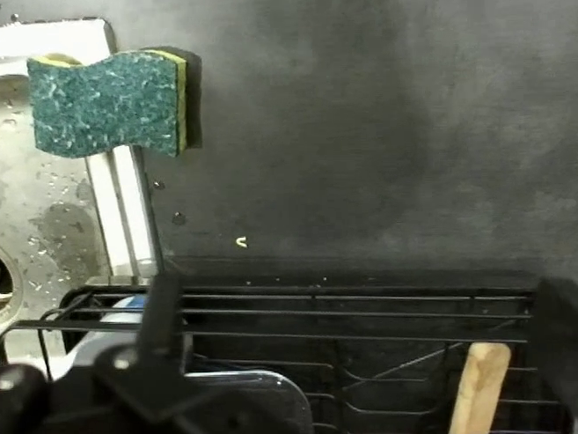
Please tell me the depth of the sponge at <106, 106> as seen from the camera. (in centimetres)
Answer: 44.7 cm.
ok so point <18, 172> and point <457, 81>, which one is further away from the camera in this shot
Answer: Point <18, 172>.
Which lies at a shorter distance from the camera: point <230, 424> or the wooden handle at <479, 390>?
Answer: Point <230, 424>.
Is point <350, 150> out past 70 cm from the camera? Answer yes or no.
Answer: No.
